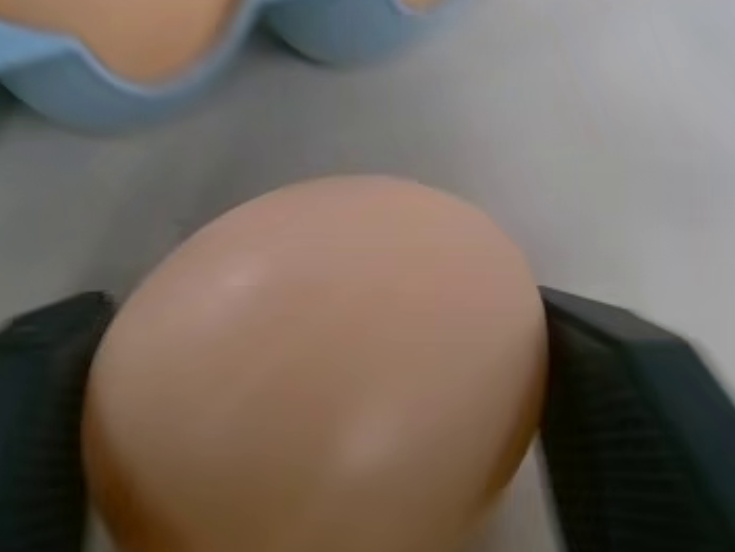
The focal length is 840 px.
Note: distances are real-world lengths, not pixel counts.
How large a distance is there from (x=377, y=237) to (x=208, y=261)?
1.7 centimetres

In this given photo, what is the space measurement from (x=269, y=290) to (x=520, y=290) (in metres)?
0.028

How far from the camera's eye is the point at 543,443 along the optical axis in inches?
3.68

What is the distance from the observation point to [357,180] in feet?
0.301

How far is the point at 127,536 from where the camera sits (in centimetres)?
7.6

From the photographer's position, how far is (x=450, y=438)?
7.8cm

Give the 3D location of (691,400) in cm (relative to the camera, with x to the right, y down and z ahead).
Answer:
(2.7, 1.0, 7.3)

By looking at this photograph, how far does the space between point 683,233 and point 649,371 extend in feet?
0.198

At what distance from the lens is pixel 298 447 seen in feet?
0.236

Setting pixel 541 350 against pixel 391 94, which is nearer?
pixel 541 350

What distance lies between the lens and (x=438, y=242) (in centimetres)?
8.5

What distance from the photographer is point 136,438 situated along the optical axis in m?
0.073

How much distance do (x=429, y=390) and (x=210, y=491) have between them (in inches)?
0.84

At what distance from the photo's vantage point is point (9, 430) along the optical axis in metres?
0.065

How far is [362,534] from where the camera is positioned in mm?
74

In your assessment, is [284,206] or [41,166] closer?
[284,206]

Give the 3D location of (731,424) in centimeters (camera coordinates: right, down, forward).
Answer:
(2.9, 1.2, 7.1)

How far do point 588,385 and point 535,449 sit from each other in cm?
2.2

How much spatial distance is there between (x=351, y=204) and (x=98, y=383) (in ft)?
0.102

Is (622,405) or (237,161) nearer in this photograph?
(622,405)

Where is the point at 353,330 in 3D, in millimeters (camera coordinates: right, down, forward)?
(-1, 5, 75)
